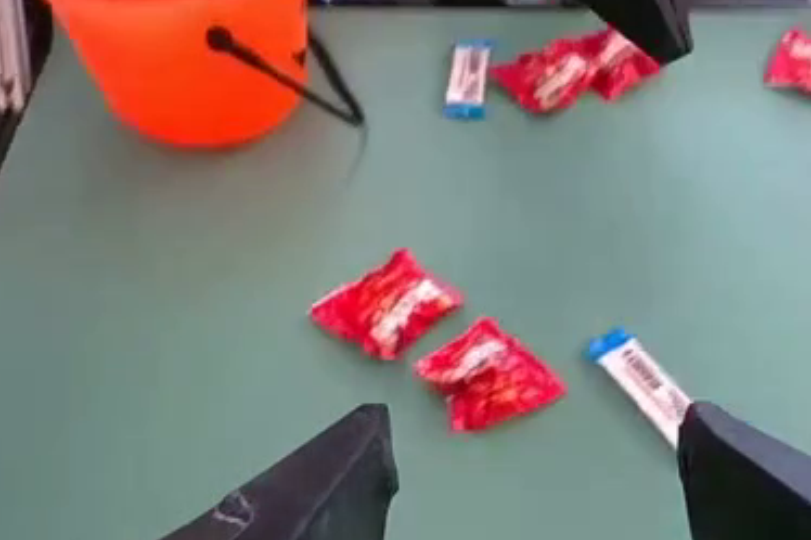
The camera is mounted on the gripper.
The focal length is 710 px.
> If I wanted my jaws lined up with the red candy at column 482, row 369, how far would I slide sideways?
Left by 12 mm
> Which way should I jog the tool to line it up with the orange bucket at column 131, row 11, left or right?
A. right
B. left
B
> How far in front of the tool tip does the orange bucket sit along the approach axis, ignoring sideways offset?
A. 375 mm
B. 249 mm
C. 165 mm
D. 110 mm
A
> How much more must the gripper move forward for its fingers to be level with the red candy at column 482, row 369?
A. 294 mm
B. 512 mm
A
